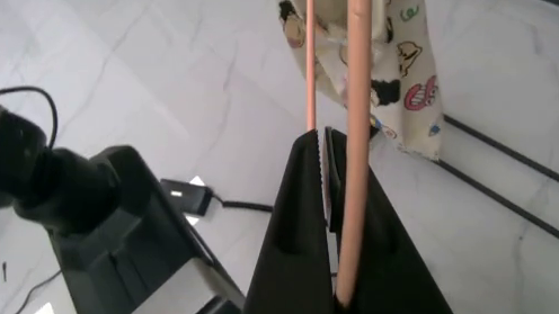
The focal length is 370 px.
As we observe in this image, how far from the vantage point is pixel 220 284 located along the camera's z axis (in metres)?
0.38

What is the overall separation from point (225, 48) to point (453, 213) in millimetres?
1141

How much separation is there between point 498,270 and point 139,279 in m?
0.89

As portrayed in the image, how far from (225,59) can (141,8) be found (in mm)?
742

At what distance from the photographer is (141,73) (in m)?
1.70

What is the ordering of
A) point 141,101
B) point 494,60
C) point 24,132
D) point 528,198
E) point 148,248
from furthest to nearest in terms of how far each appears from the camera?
1. point 141,101
2. point 494,60
3. point 528,198
4. point 148,248
5. point 24,132

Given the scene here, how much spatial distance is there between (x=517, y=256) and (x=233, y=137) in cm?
95.9

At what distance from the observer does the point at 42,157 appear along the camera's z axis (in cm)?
38.4

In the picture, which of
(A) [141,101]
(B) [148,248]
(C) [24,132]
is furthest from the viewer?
(A) [141,101]

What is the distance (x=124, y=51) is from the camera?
183.2cm

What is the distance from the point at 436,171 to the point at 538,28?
64.3cm

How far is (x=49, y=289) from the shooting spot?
126.3 cm

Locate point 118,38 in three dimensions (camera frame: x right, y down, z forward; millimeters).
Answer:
(-830, -612, 1898)

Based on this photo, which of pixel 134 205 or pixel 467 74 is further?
pixel 467 74

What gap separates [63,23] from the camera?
214.8 cm

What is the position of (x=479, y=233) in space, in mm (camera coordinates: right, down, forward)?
(539, 207, 966)

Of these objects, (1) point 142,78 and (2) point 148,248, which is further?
(1) point 142,78

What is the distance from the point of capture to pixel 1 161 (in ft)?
1.11

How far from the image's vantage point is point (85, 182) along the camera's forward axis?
41.7 cm

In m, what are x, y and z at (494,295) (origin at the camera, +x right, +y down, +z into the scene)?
(0.535, 0.346, 0.890)

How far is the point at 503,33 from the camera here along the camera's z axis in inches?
48.49

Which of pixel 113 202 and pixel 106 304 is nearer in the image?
pixel 106 304

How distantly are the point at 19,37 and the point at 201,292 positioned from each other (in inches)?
99.47
